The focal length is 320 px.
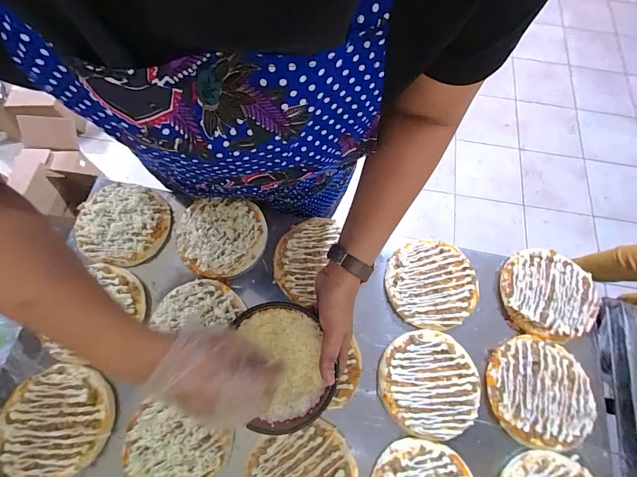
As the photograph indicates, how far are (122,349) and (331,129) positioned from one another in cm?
25.6

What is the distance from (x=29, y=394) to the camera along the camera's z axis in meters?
0.457

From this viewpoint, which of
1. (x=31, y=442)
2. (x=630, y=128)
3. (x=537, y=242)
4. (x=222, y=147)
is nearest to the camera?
(x=222, y=147)

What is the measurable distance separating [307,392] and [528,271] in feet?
1.386

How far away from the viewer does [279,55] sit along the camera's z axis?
180 millimetres

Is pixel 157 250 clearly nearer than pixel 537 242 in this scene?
Yes

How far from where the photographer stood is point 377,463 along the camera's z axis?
1.508 feet

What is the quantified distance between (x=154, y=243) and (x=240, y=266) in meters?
0.155

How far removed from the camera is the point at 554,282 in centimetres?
54.3

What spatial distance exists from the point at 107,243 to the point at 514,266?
0.685 meters

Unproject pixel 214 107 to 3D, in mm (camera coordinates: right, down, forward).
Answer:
(-66, -83, 206)

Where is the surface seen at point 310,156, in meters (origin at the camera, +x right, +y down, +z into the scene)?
(-0.007, -0.068, 0.266)

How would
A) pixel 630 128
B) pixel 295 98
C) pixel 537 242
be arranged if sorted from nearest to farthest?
pixel 295 98 → pixel 537 242 → pixel 630 128

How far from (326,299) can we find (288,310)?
0.057m

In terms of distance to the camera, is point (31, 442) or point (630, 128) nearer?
point (31, 442)

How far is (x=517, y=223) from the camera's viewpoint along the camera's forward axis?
1.481 metres

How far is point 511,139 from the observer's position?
167.2cm

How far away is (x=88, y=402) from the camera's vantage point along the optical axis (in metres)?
0.459

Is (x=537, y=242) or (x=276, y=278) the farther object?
(x=537, y=242)

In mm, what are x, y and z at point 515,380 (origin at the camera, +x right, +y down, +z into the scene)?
(298, 216, 492)

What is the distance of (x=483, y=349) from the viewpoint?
524 millimetres

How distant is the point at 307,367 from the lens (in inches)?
15.59

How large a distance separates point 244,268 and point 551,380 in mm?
506
